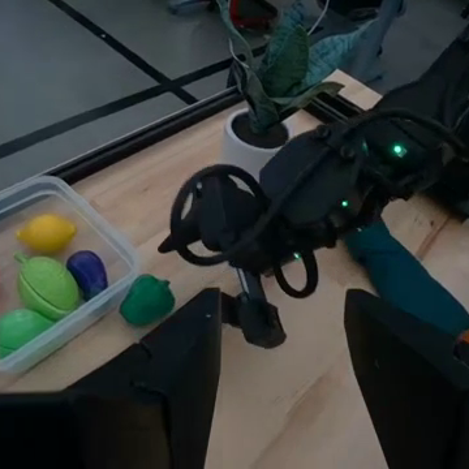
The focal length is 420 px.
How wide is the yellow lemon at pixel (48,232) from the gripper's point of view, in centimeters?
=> approximately 4.5 cm
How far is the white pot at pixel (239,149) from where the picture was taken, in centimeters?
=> approximately 56.5 cm
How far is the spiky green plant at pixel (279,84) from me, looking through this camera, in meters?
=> approximately 0.505 m
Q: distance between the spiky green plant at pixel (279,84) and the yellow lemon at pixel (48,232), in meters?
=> approximately 0.314 m
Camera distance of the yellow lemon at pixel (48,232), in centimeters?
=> approximately 45.4 cm
